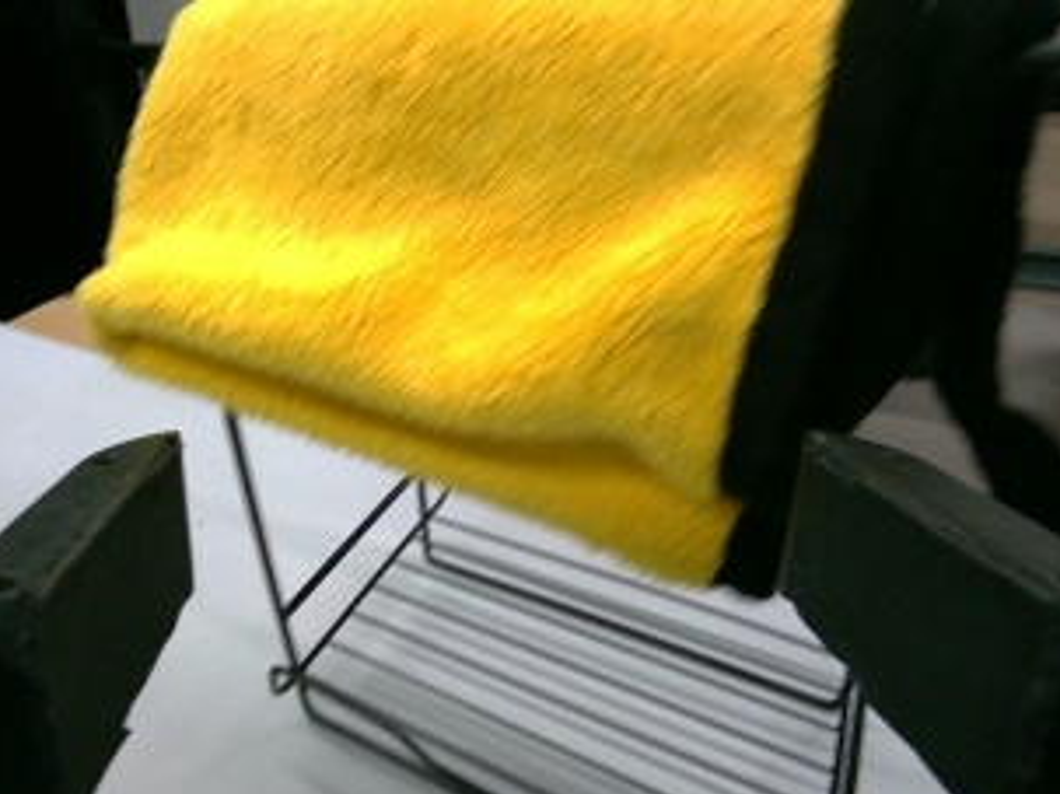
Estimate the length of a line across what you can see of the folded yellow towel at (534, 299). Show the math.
Physical span ≈ 17.9 cm
Opposite edges: (82, 299), (1002, 299)
Span in pixels = 1002 − 82 = 920 px
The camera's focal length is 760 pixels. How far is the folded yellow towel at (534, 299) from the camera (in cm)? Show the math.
Depth = focal length × physical span / span in pixels = 760 × 17.9 / 920 = 14.8 cm
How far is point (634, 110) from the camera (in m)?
0.130
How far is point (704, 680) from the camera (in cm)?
32.8
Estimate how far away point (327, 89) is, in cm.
15.4
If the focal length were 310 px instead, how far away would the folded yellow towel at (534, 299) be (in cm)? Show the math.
Depth = focal length × physical span / span in pixels = 310 × 17.9 / 920 = 6.0 cm
